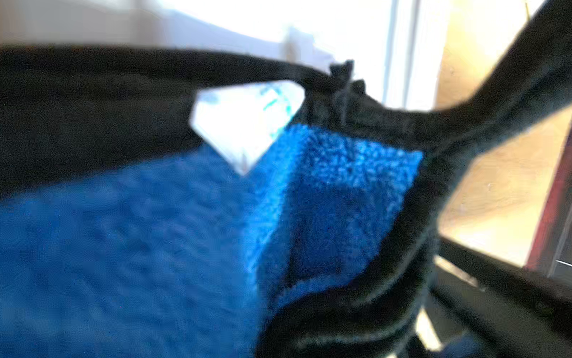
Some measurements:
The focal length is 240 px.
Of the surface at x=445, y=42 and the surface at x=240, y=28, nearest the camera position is the surface at x=240, y=28.
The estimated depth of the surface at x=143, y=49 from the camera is 6 cm.
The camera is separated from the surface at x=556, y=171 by 47 cm.
